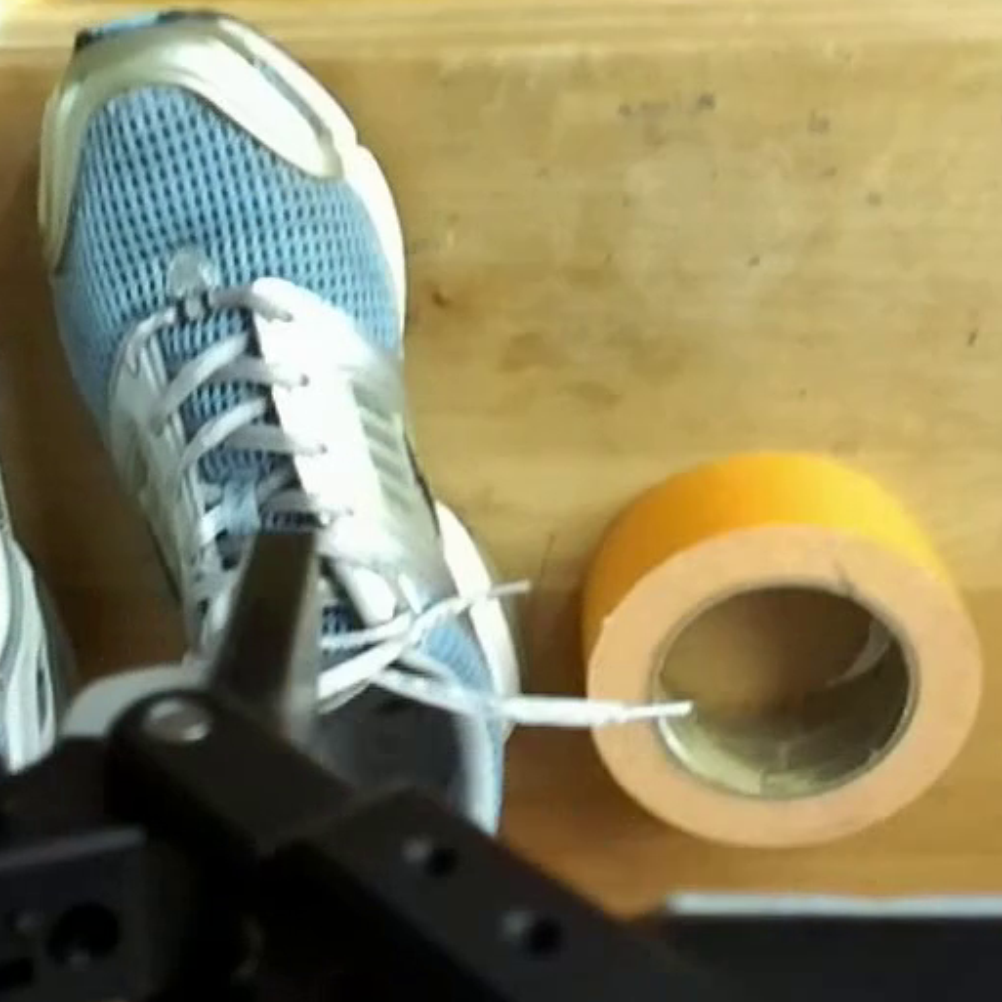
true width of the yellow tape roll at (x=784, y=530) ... 11.4 centimetres
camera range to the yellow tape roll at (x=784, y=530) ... 41.3 centimetres
